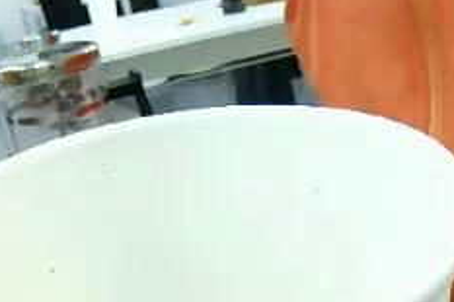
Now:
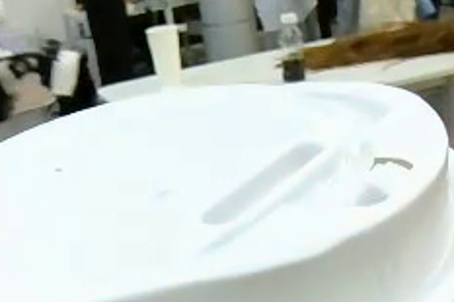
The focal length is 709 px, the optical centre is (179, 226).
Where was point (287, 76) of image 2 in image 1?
[227, 10]
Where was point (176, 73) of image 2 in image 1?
[111, 16]
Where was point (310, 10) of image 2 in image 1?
out of view
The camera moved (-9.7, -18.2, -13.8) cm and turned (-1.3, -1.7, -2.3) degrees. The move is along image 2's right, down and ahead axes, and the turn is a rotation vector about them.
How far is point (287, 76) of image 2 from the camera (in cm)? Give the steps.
Same point in image 1: (227, 10)
Lens distortion: too large to triangulate
Depth ~ 187.4 cm
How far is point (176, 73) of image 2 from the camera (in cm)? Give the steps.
Same point in image 1: (111, 16)
Lens distortion: too large to triangulate
Depth ~ 201.4 cm
